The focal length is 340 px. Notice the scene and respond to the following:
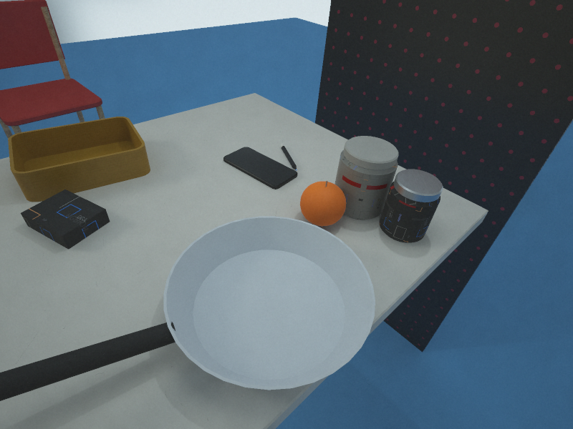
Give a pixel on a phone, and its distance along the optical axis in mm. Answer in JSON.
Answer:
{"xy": [261, 167], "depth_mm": 652}

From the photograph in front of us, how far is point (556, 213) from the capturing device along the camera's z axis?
6.793 ft

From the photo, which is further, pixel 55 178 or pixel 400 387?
pixel 400 387

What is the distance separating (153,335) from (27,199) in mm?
378

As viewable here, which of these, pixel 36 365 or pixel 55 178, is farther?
pixel 55 178

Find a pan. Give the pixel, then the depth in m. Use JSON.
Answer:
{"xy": [244, 310], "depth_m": 0.414}

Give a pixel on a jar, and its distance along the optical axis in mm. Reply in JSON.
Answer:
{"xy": [366, 175], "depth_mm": 505}

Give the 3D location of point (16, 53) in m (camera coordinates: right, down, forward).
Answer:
(-1.381, -0.825, 1.745)

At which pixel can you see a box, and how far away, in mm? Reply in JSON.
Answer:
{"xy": [66, 218], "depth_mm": 483}

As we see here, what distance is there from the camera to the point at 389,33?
90.9cm

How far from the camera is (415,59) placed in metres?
0.885

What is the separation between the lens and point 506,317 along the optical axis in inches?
57.57

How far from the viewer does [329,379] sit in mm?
1210

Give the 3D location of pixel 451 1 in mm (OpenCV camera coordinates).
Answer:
(374, -484, 774)

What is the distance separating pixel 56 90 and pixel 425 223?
2.070 m

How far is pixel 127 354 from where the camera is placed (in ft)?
1.058

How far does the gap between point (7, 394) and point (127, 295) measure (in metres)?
0.158

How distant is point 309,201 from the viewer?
0.511 meters

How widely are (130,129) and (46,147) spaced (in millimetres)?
150

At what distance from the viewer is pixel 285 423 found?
1092mm

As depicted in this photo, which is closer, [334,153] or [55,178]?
[55,178]
